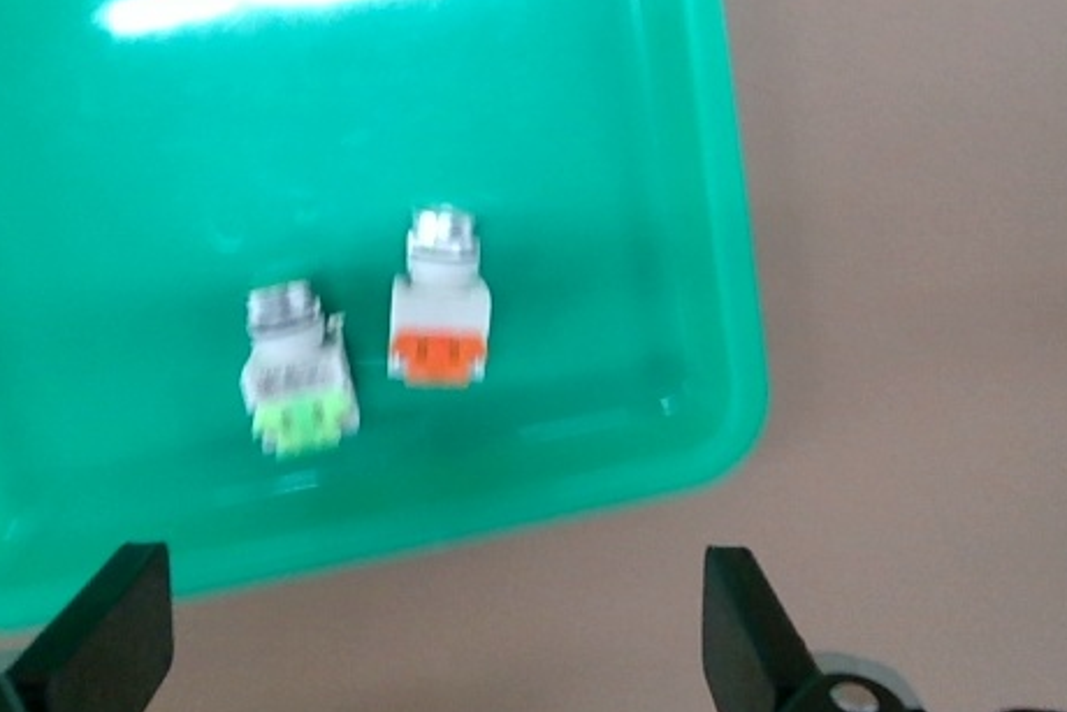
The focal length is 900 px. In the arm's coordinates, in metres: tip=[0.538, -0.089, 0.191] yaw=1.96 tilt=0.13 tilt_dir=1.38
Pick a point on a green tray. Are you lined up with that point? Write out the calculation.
Green tray: pixel (89, 100)
Going straight down, the gripper lands at: (418, 320)
Error right in the picture ≈ -0.120 m
Error up in the picture ≈ 0.084 m
Picture right, in the arm's axes = (cos(yaw), sin(yaw)) = (cos(1.96), sin(1.96)) = (-0.379, 0.925)
Picture up, in the arm's axes = (-sin(yaw), cos(yaw)) = (-0.925, -0.379)
Move = error right × picture right + error up × picture up = -0.120 × (-0.379, 0.925) + 0.084 × (-0.925, -0.379) = (-0.032, -0.143) m
New position = tip + move = (0.538, -0.089) + (-0.032, -0.143) = (0.506, -0.232) m
Length of the move = √((-0.032)² + (-0.143)²) = 0.147 m
Lined up (within 0.02 m)? 0.147 ≥ 0.02, so no
